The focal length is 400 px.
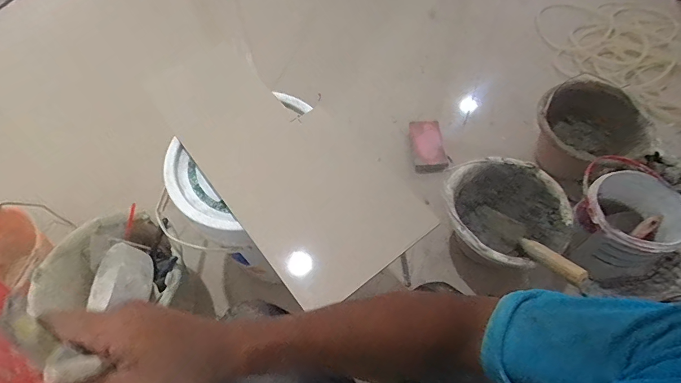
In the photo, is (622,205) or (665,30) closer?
(622,205)

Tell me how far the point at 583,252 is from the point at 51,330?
913mm

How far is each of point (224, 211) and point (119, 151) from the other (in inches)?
58.69

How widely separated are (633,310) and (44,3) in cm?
216.3

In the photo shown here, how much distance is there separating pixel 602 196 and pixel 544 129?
0.661 feet

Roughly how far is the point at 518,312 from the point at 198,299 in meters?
0.79

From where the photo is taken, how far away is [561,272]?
732 mm

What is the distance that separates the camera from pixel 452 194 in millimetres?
876

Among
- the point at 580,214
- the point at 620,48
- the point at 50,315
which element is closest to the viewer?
the point at 50,315

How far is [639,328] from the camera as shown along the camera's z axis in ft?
0.90

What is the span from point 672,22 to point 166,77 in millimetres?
2048

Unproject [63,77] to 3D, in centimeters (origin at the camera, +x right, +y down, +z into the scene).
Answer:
(-121.4, -50.0, 175.7)

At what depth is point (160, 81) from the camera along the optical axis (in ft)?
6.27

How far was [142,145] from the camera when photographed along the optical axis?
191.5 centimetres

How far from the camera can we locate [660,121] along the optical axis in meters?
1.16

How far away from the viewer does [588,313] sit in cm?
30.8

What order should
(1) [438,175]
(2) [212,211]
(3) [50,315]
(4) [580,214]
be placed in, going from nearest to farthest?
(3) [50,315] < (2) [212,211] < (4) [580,214] < (1) [438,175]

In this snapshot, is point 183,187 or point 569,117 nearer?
point 183,187

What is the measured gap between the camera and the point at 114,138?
1.86 meters

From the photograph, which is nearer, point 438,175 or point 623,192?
point 623,192

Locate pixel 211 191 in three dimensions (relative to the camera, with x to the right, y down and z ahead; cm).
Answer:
(-22.4, 0.0, 69.5)

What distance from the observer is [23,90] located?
1.69 metres

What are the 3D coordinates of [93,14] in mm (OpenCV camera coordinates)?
(-1072, -769, 1739)
